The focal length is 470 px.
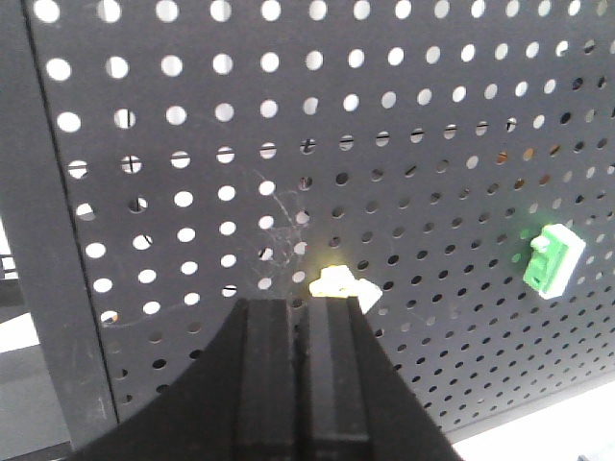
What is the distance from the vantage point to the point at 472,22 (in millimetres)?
181

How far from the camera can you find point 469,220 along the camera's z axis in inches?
9.24

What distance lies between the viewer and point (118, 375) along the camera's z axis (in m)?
0.206

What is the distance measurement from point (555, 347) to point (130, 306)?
0.294 meters

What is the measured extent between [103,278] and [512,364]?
277mm

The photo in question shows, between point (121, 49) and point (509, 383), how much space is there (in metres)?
0.327

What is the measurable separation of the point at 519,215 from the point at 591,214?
5.7cm

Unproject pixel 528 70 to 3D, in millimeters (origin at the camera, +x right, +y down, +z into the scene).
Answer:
(98, -59, 202)

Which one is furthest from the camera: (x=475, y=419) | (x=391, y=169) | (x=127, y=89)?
(x=475, y=419)

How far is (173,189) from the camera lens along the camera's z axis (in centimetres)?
17.2

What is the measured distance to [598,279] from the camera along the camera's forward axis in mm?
313

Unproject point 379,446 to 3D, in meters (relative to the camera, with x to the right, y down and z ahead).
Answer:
(0.011, 0.032, 0.064)

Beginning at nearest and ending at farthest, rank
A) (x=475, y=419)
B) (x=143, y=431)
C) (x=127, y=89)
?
(x=143, y=431) < (x=127, y=89) < (x=475, y=419)

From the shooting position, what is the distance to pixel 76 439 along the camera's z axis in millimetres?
213

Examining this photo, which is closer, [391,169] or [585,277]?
[391,169]

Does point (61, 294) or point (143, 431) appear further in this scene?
point (61, 294)

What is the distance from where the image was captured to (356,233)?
0.698 feet

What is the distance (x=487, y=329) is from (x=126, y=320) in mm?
212

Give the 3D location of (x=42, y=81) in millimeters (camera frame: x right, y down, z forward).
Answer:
(-76, -38, 142)

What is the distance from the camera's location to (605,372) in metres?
0.391

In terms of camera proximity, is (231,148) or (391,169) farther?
(391,169)

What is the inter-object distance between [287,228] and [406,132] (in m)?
0.063

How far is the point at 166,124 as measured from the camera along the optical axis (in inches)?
6.33
